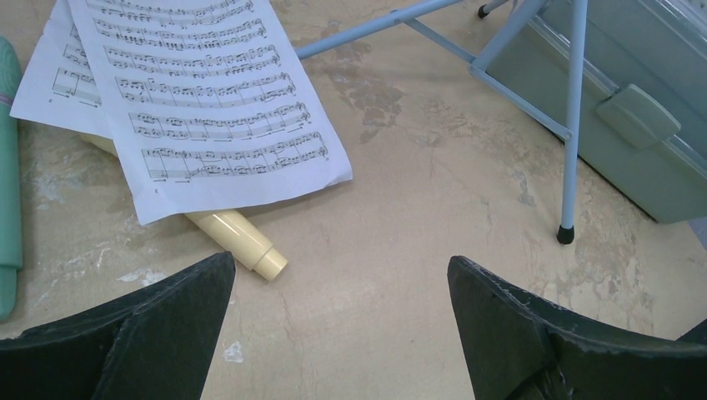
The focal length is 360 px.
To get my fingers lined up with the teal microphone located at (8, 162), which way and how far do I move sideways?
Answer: left 263 millimeters
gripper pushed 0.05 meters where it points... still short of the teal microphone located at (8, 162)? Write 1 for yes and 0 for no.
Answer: 1
